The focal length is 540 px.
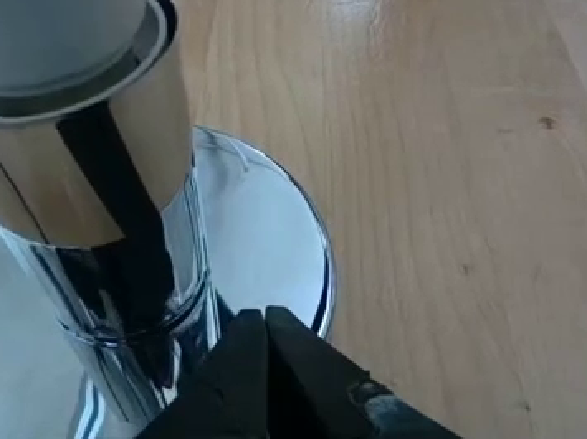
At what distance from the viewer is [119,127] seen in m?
0.064

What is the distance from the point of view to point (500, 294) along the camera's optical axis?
138 millimetres

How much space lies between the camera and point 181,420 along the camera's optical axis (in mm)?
61

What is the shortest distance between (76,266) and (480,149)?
0.424 feet

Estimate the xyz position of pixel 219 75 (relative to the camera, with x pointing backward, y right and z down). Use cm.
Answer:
(-18.5, -2.6, -5.0)

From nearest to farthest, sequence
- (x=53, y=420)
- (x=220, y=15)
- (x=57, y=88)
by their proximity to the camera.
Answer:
(x=57, y=88) < (x=53, y=420) < (x=220, y=15)

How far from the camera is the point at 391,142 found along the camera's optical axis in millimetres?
169

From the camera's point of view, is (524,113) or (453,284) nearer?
(453,284)

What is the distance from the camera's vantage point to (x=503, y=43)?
0.662ft

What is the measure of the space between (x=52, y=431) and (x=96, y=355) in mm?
22

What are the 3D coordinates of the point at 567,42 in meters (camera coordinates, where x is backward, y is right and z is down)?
(-0.204, 0.094, -0.061)

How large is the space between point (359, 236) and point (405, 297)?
2.1 centimetres

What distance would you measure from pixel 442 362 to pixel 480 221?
0.044 m

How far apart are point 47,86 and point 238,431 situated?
4.5 cm

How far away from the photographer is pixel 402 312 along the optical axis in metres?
0.133

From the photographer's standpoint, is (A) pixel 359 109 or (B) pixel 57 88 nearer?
(B) pixel 57 88

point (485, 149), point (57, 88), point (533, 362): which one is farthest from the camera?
point (485, 149)

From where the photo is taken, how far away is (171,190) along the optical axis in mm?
79

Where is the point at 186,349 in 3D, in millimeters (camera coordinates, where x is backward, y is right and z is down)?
(-105, -22, 26)

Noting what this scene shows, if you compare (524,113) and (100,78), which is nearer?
(100,78)

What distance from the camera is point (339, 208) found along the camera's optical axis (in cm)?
15.2

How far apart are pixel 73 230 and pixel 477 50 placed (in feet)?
0.554

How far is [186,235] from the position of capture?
90 mm
